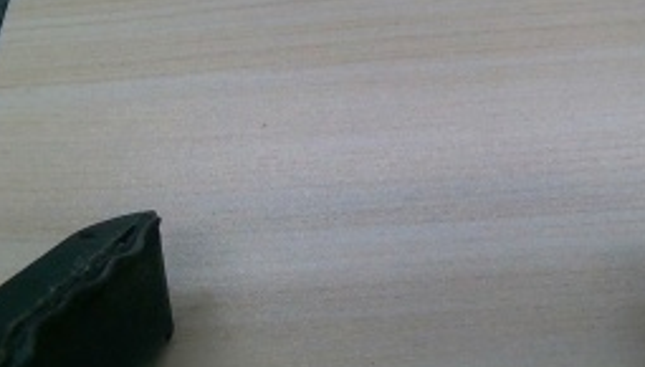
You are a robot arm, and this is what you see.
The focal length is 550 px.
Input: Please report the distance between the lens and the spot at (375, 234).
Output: 0.103 m
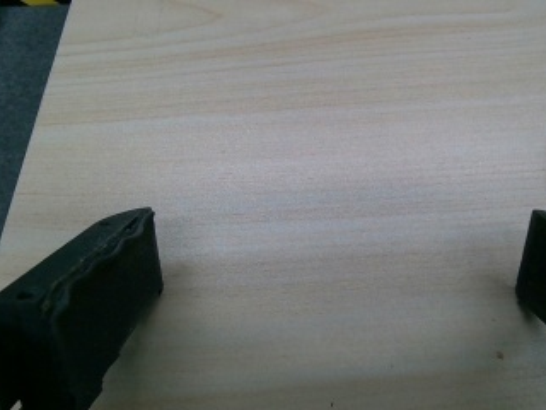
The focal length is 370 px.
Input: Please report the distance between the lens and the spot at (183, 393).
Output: 0.087 m
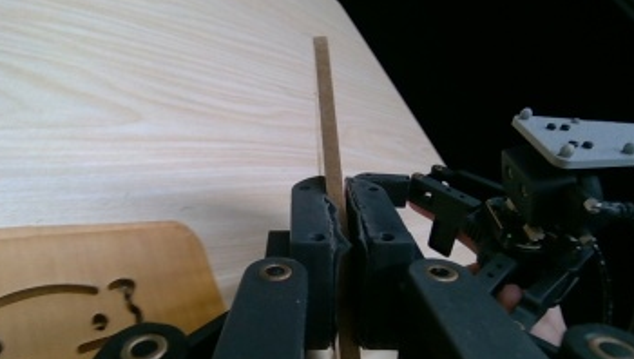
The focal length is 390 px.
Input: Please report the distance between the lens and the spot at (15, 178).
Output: 0.148 m
